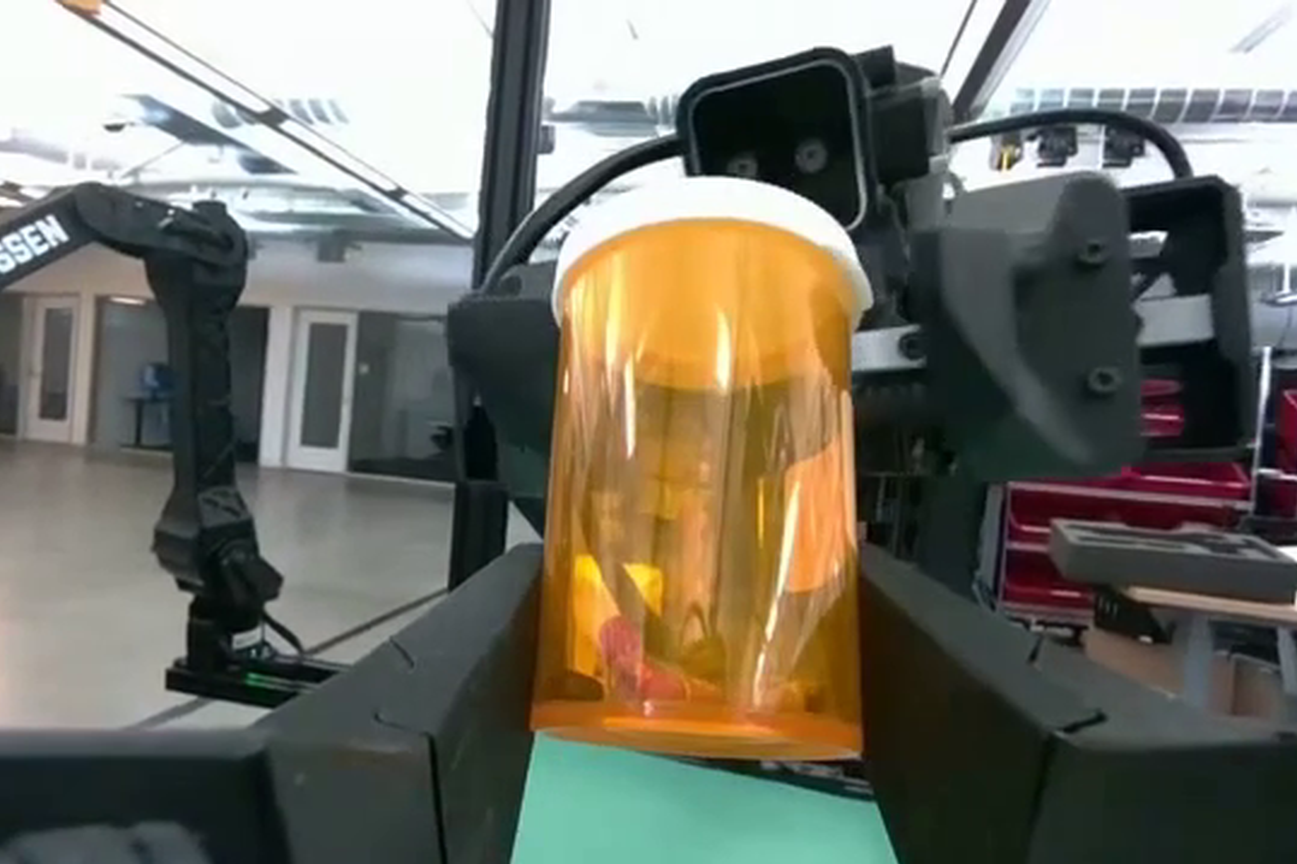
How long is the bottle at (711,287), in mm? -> A ruler laid along the bottle at (711,287) would read about 70 mm.
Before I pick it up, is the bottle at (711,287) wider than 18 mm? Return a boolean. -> True
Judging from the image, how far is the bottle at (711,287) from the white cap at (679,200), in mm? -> The estimated distance from the white cap at (679,200) to the bottle at (711,287) is 13 mm.
